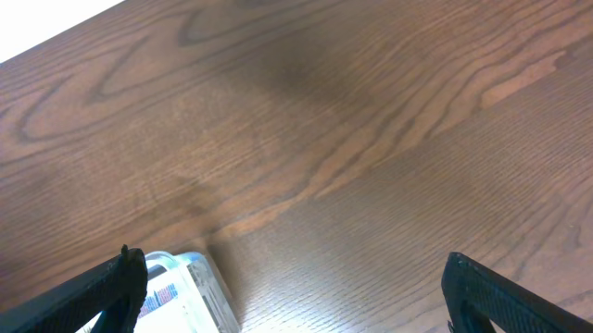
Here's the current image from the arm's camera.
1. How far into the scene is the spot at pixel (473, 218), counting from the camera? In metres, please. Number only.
0.33
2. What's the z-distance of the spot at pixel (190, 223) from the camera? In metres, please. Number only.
0.35
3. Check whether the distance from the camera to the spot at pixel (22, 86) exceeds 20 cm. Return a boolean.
True
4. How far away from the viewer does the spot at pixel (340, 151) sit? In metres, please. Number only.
0.35
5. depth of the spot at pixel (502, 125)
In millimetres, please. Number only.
346
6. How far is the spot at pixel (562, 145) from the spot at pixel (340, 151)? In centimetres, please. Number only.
25
